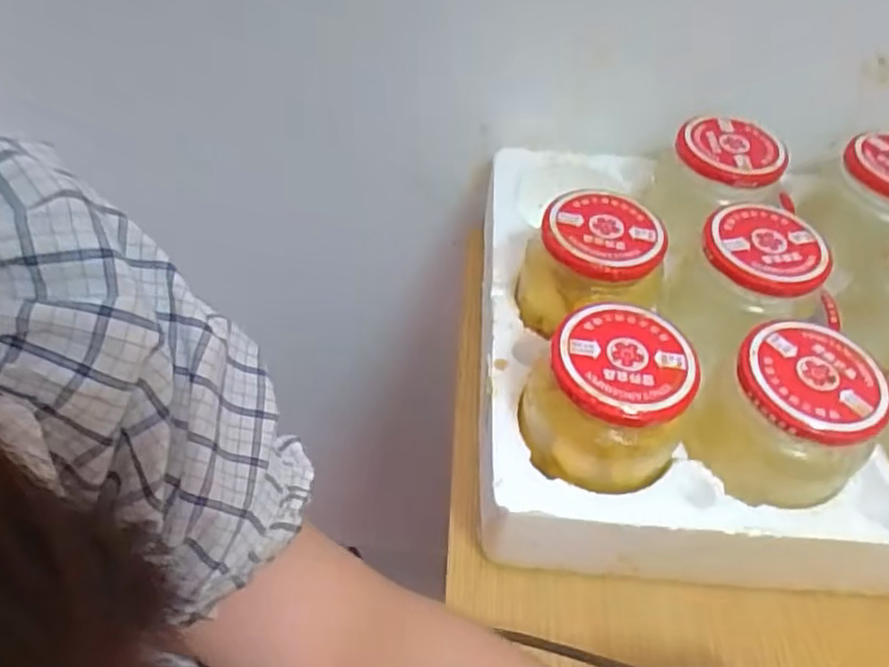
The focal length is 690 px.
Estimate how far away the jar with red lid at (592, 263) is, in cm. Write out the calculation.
Edges: (520, 266), (663, 265)
Physical size ≈ 8.5 cm
Apparent size = √((663 − 520)² + (266 − 265)²) = 143 px
Distance from the camera = focal length × physical size ÷ apparent size = 690 × 8.5 ÷ 143 = 41.0 cm
